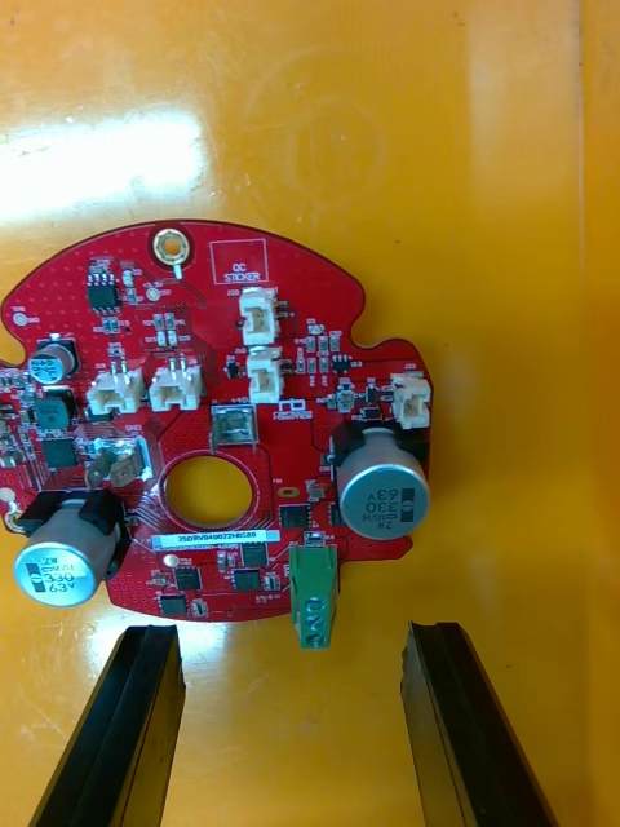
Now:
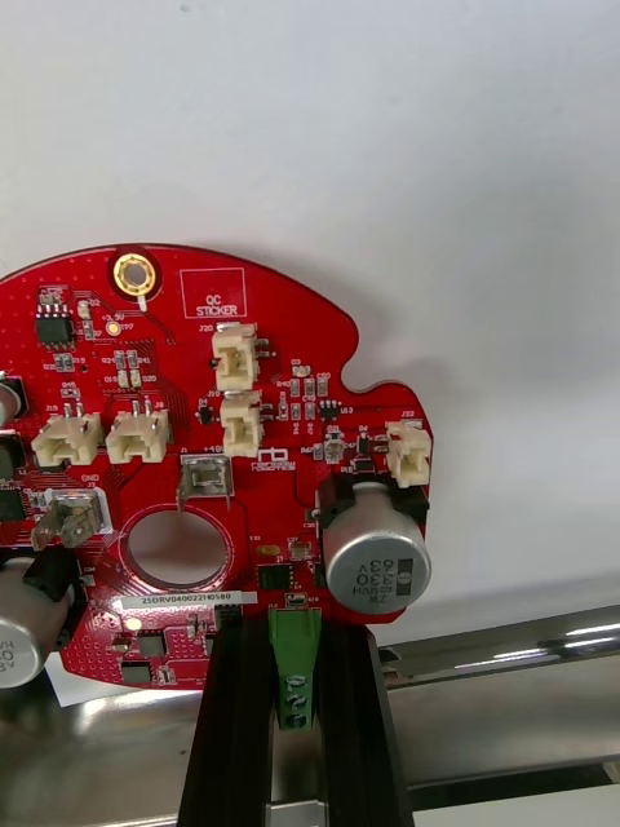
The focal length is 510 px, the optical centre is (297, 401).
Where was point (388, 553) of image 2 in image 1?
moved
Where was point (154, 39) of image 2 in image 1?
out of view
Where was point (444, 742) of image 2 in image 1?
out of view
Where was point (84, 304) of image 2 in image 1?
moved
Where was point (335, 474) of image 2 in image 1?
moved
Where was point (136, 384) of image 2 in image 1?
moved
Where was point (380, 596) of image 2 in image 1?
moved
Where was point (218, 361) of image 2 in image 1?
moved
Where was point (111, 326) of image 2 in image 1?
moved
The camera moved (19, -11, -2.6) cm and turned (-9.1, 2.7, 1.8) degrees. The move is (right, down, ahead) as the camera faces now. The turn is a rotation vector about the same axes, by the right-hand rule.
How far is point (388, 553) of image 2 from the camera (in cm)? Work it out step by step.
Same point in image 1: it moved, so can't triangulate
Estimated depth ≈ 7.9 cm
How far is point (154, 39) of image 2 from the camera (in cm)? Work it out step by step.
Same point in image 1: out of view, so can't triangulate
Estimated depth ≈ 7.5 cm
